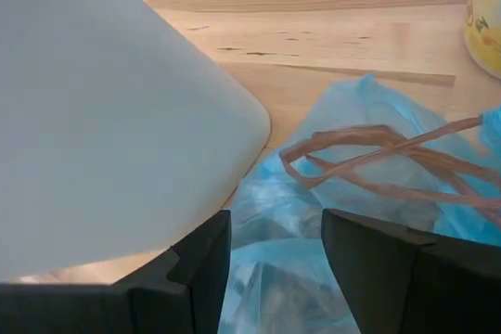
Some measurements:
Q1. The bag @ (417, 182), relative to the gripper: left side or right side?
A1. Right, judging by the image.

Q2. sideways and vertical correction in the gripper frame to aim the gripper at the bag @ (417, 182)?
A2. It's 11.1cm right and 3.0cm down in the gripper's frame.

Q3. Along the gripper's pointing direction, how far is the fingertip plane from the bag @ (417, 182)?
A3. Roughly 10.4cm ahead of the tips.

